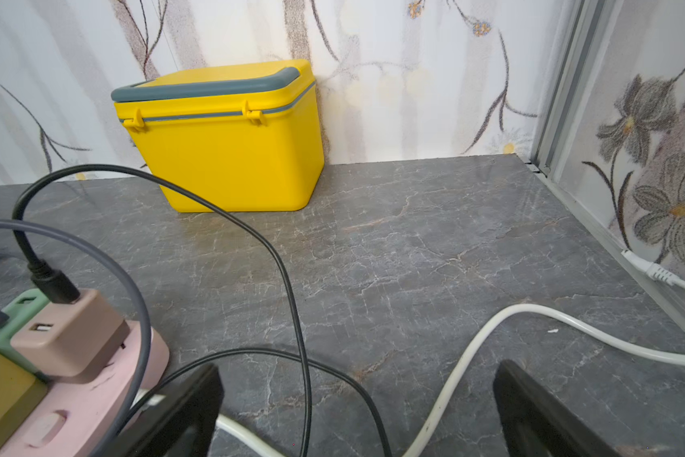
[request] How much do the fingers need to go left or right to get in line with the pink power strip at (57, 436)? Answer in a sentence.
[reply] To line the gripper up with the pink power strip at (57, 436), it needs to move 174 millimetres left.
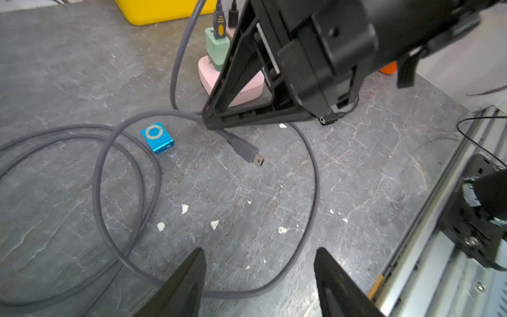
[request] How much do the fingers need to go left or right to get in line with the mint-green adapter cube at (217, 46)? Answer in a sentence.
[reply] To line the gripper up with the mint-green adapter cube at (217, 46), it needs to move 60 millimetres left.
